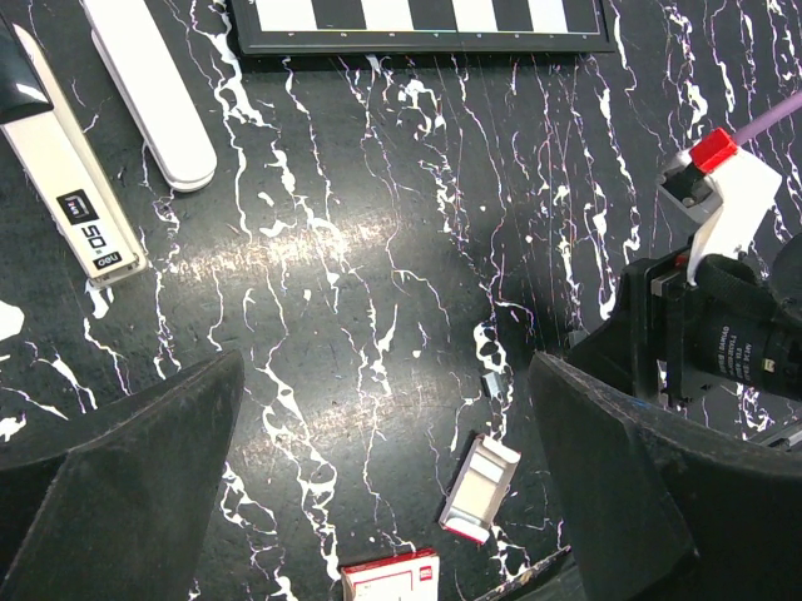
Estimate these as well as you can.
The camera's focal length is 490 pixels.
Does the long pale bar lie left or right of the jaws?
left

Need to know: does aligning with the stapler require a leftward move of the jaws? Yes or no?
Yes

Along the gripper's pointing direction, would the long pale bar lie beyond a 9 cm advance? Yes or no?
Yes

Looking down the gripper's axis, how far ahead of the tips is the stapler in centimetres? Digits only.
11.8

